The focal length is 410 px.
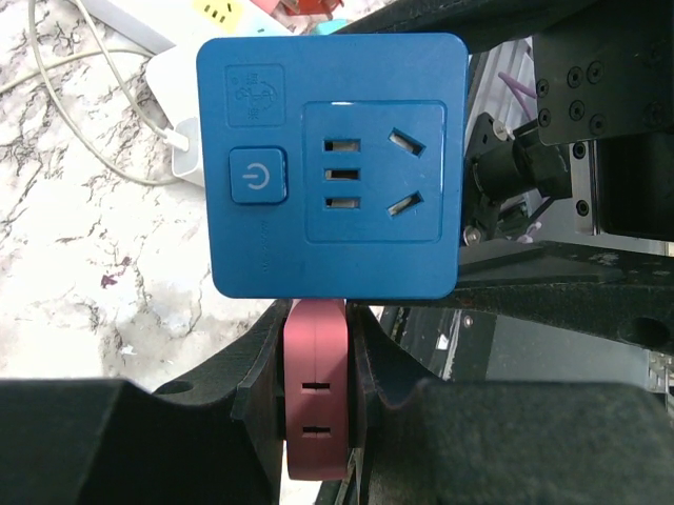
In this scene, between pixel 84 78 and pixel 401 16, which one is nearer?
pixel 401 16

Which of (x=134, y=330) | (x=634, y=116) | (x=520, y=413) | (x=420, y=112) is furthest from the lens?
(x=134, y=330)

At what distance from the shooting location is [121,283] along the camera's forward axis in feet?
0.879

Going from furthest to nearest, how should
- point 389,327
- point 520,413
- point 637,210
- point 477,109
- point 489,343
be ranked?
1. point 477,109
2. point 489,343
3. point 389,327
4. point 637,210
5. point 520,413

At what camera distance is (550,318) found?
105 mm

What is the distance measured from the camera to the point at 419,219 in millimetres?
94

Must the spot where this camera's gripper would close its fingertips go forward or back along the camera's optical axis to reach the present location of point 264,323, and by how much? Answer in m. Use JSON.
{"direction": "back", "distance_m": 0.033}

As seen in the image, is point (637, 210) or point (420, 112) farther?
point (637, 210)

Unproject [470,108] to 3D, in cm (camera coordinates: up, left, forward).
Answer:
(19.5, -17.0, 53.8)

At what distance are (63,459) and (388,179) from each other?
77 mm

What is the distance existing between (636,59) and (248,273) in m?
0.115

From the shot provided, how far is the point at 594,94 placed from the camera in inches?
4.82

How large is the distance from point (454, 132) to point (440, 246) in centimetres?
2.6

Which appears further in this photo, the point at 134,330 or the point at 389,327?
the point at 389,327

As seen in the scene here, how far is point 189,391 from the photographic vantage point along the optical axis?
7.1 centimetres

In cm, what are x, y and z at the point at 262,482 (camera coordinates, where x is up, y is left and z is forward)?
(-4.7, 1.6, 8.6)

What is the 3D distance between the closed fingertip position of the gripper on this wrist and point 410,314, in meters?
0.272

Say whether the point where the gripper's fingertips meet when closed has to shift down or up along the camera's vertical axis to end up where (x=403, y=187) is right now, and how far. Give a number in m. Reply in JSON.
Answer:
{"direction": "up", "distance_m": 0.034}

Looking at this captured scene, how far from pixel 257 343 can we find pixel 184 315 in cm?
20.7

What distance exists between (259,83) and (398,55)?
3.0 cm

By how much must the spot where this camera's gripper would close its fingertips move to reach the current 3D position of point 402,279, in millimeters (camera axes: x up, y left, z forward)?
(14, -21, -52)

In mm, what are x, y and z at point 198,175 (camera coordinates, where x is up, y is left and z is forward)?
(56, 96, 279)

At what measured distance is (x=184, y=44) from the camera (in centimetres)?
29.3

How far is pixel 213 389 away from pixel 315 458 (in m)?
0.049

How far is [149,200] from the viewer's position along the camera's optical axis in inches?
11.35

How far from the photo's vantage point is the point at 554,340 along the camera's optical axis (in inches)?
21.31

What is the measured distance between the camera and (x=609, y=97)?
4.64 inches
